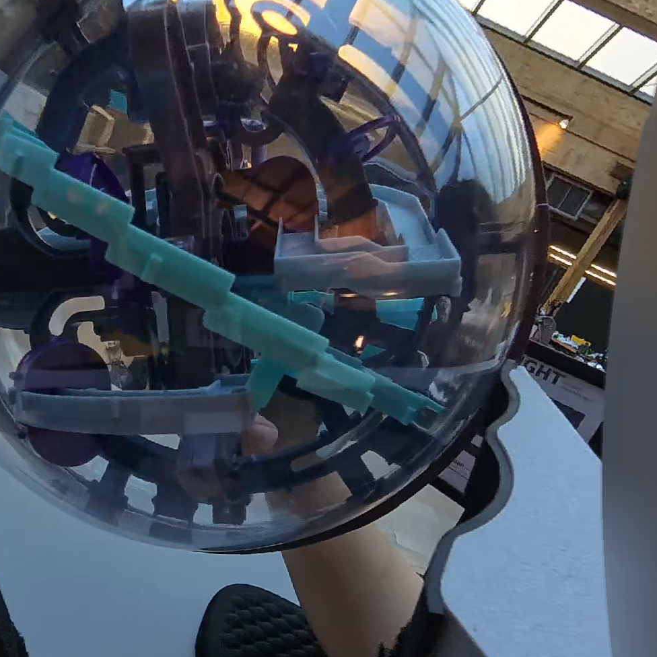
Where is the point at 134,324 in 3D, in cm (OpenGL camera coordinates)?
(-3.8, 0.1, -10.2)

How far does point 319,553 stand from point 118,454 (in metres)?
0.326

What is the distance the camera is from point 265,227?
0.106 meters

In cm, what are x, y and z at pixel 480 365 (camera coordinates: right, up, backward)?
(3.0, -0.9, -12.0)

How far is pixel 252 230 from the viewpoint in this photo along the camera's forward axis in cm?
10.5

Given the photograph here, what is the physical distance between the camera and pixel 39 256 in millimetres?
98

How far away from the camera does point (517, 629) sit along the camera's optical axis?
0.068 m

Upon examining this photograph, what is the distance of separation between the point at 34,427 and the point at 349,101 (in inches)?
3.46

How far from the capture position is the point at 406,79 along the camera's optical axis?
113 millimetres

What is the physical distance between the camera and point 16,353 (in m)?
0.098

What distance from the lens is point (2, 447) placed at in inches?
4.01

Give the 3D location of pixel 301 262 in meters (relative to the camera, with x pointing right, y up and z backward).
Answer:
(-0.006, 0.012, -0.106)

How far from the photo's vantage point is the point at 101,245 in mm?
99

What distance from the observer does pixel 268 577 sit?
53.2cm
